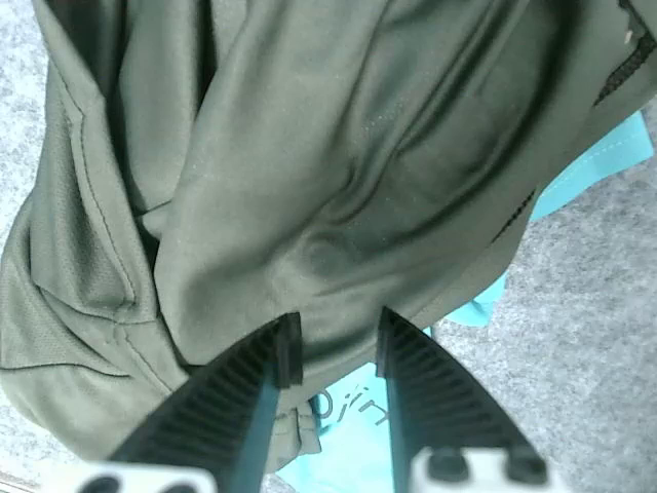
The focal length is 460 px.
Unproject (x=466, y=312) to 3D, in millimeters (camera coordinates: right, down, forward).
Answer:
(48, 22, 159)

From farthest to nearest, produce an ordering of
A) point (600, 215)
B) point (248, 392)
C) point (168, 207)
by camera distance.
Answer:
point (600, 215), point (168, 207), point (248, 392)

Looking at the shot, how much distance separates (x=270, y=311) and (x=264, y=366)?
1.64 inches

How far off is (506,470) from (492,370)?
141 mm

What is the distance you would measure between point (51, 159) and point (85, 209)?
0.97 inches

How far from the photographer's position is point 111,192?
0.129m

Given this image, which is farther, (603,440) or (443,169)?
(603,440)

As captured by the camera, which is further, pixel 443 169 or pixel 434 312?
pixel 434 312

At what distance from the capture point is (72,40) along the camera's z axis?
12.6cm

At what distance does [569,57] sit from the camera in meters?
0.125

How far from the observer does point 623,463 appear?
226 mm

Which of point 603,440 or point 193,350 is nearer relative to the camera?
point 193,350

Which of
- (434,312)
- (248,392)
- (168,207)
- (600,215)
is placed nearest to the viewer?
(248,392)

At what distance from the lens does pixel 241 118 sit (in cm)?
10.9

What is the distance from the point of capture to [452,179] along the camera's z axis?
5.06 inches

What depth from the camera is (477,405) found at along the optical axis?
3.56 inches

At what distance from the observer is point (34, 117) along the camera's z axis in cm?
16.4

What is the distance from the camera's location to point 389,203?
0.134m

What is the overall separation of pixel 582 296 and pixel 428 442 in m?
0.140

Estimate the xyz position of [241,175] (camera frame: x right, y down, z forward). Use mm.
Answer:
(-21, -18, 116)

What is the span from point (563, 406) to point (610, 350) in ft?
0.109

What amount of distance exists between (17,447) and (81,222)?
0.475ft

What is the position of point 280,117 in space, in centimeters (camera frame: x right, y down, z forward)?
(-1.1, -3.1, 11.2)
